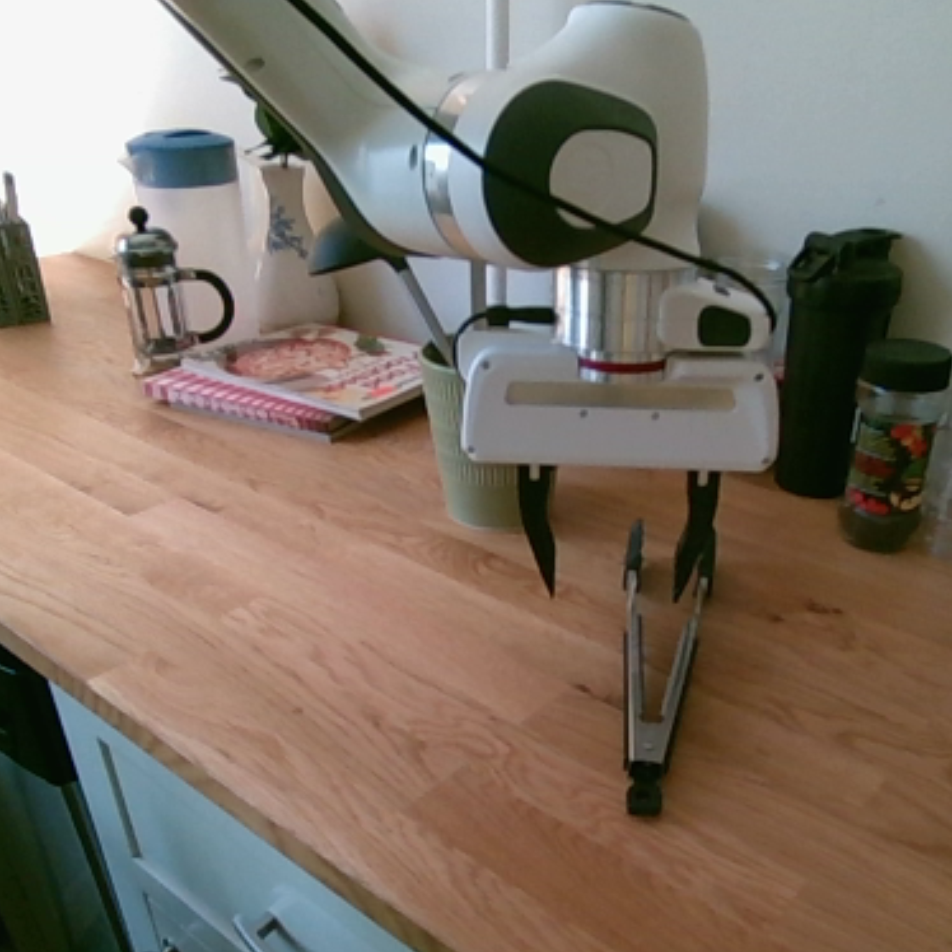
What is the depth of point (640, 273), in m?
0.561
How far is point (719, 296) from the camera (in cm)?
58.9
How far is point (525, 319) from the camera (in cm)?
61.3
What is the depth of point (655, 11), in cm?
51.2
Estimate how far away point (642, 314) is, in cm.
57.0
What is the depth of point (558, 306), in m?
0.592
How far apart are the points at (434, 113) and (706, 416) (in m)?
0.233
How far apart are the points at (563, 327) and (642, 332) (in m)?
0.049
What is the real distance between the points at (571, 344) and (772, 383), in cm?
12.2
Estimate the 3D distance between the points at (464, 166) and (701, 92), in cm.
15.3
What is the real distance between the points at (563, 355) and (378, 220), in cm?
13.2
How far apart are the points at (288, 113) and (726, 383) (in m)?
0.283
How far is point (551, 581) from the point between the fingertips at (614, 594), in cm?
4.6
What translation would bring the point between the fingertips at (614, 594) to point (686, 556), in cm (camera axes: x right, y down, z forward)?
4.5, -2.5, -2.8
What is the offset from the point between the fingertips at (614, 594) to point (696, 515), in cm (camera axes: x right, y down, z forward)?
5.0, -5.1, -4.1
